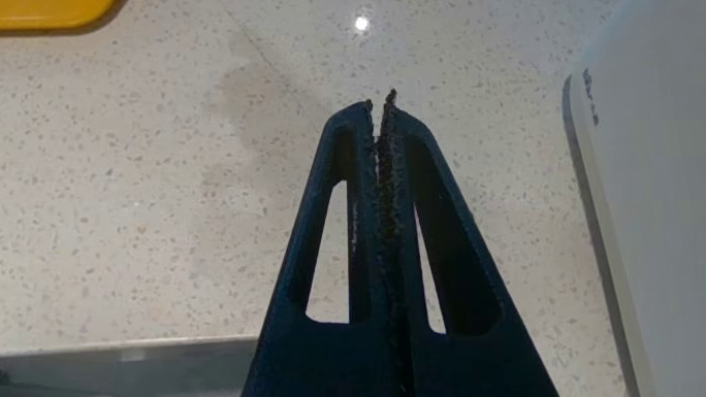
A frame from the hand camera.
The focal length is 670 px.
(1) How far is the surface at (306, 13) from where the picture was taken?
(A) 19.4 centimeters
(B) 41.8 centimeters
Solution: B
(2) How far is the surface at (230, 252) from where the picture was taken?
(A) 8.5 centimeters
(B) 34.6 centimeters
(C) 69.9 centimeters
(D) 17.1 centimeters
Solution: B
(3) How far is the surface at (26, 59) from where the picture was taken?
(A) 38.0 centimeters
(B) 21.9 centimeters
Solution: A
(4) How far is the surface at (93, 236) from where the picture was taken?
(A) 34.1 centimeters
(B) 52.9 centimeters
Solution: A
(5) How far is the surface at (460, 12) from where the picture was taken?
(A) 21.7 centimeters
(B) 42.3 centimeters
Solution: B
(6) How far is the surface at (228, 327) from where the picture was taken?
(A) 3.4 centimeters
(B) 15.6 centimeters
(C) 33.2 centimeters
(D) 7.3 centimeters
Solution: C
